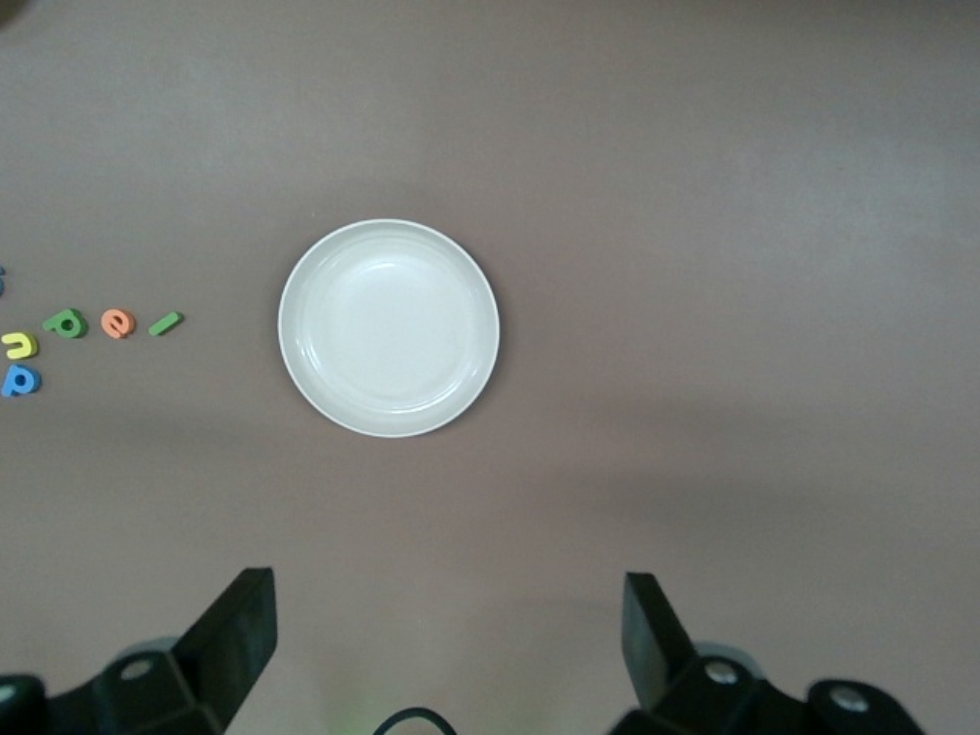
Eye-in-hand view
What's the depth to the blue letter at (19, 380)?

55.9 cm

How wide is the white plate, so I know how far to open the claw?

19.8 cm

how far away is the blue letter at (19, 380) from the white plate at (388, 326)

35.7 cm

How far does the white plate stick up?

1.8 cm

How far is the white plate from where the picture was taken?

55.3 cm

